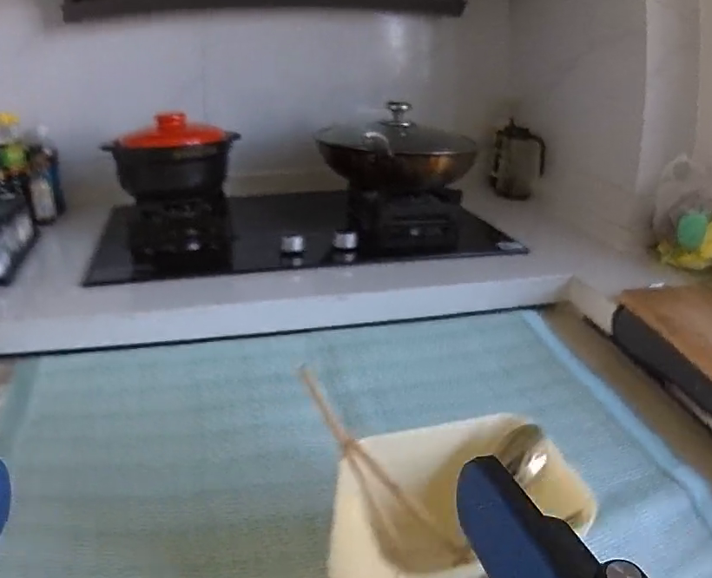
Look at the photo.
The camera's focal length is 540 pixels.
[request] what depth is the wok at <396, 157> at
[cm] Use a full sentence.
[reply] The z-distance from the camera to the wok at <396, 157> is 87 centimeters.
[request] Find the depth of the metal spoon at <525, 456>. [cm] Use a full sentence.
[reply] From the lens, the metal spoon at <525, 456> is about 39 centimeters away.
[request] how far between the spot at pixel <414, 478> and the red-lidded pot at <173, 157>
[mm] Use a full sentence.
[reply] The direct distance between the spot at pixel <414, 478> and the red-lidded pot at <173, 157> works out to 649 millimeters.
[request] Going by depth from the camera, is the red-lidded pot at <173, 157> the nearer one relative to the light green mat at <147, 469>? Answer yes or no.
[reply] No.
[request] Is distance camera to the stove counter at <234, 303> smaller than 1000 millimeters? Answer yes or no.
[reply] Yes.
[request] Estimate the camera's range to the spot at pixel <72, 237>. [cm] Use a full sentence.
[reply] In camera coordinates, the spot at pixel <72, 237> has a depth of 91 centimeters.
